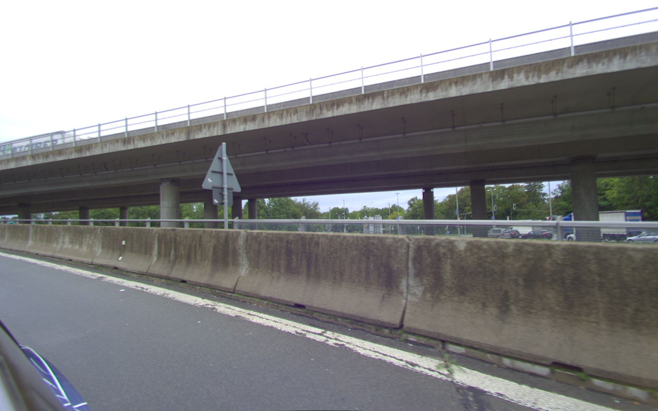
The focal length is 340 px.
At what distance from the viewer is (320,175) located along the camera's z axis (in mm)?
26059

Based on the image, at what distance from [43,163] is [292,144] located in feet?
54.3

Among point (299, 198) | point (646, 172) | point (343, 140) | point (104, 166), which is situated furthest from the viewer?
point (299, 198)

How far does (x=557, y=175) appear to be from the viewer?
2654 centimetres

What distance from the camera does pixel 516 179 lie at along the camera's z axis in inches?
1094

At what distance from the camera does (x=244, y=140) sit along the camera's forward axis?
1738 cm

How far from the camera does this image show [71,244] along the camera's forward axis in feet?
34.1

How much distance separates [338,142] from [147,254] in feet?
37.9

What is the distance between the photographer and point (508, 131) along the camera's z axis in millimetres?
14370

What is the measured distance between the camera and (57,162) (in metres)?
21.1

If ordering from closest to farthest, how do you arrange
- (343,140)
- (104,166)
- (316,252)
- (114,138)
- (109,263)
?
(109,263) → (343,140) → (114,138) → (104,166) → (316,252)

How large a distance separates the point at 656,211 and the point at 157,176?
7101 cm

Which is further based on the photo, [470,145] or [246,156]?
[246,156]

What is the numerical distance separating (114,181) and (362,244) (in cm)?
2545

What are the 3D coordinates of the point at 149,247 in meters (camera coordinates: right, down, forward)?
(-3.90, 0.93, 7.63)

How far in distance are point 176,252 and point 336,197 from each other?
118ft

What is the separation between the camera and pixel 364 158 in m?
17.1

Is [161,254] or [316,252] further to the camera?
[316,252]

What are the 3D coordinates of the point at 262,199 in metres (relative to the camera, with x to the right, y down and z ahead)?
(-8.28, -0.63, 46.10)

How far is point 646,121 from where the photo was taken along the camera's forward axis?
12.6m

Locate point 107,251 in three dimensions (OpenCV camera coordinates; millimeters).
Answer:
(-5618, 1198, 8874)

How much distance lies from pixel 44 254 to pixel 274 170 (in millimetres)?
10914

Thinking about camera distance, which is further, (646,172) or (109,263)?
(646,172)
